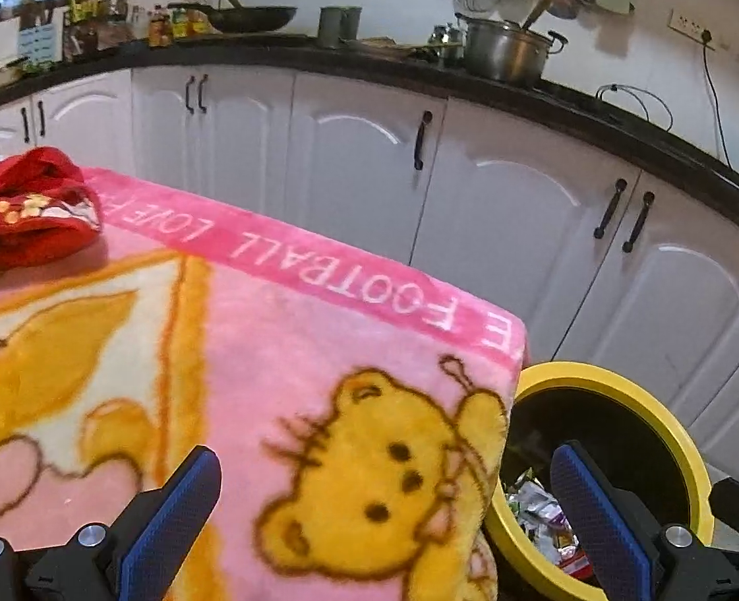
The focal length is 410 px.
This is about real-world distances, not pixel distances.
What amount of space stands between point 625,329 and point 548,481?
42.9 cm

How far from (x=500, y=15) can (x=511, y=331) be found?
116.0 centimetres

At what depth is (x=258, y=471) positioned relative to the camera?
21.3 centimetres

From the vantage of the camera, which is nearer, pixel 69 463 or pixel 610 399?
pixel 69 463

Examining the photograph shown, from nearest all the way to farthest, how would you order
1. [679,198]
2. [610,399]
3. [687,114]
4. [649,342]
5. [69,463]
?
[69,463] → [610,399] → [679,198] → [649,342] → [687,114]

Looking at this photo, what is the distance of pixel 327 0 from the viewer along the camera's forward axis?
4.042ft

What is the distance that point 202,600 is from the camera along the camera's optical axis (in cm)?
14.5

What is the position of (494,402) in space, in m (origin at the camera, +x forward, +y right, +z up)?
(0.284, 0.093, -0.075)

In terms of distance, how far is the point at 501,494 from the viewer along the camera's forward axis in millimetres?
273

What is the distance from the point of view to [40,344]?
0.253 m

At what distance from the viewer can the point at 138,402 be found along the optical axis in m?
0.235

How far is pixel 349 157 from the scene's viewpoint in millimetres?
907

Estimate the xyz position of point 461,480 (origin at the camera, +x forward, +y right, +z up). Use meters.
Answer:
(0.223, 0.056, -0.108)

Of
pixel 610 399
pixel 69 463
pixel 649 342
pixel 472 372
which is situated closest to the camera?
pixel 69 463

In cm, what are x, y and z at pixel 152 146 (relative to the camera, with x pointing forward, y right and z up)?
(129.9, -81.3, 59.8)

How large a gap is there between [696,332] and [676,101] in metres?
0.728

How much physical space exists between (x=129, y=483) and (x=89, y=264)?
0.857 feet

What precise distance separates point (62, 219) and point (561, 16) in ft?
4.298

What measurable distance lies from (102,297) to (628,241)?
0.795m

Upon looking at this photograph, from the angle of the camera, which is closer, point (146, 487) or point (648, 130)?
point (146, 487)

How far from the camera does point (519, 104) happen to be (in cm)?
64.2

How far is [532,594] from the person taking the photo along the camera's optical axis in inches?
8.94

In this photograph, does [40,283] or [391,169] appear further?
[391,169]
